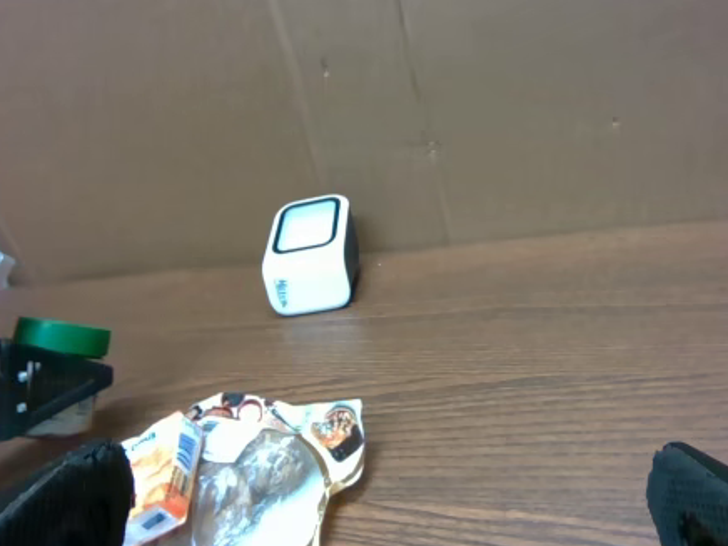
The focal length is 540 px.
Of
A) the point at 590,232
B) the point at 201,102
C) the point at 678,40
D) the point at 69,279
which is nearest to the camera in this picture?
the point at 678,40

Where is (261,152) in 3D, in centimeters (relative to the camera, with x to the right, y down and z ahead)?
(-12.6, -15.0, 68.1)

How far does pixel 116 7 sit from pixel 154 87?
97mm

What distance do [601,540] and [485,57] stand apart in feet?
1.455

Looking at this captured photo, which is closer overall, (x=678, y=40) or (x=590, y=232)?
(x=678, y=40)

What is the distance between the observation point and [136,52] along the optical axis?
680mm

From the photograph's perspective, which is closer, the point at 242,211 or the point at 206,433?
the point at 206,433

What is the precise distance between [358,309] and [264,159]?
250 mm

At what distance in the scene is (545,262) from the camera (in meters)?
0.539

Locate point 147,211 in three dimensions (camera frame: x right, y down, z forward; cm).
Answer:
(-31.0, -8.9, 79.7)

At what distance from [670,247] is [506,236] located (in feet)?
0.570

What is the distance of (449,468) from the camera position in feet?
1.095

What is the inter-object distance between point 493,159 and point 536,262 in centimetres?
12.4

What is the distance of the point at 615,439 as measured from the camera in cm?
31.7

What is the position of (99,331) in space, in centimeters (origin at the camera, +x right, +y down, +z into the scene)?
(-20.7, 4.6, 43.7)

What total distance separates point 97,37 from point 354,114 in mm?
351

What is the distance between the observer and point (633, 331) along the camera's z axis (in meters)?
0.405

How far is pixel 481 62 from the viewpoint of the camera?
1.766ft

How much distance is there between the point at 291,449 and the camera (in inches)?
13.72

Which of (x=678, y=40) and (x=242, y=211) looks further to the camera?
(x=242, y=211)

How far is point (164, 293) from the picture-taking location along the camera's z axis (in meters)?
0.745

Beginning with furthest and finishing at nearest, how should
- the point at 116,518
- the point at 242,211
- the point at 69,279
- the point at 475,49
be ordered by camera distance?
1. the point at 69,279
2. the point at 242,211
3. the point at 475,49
4. the point at 116,518

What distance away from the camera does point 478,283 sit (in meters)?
0.539
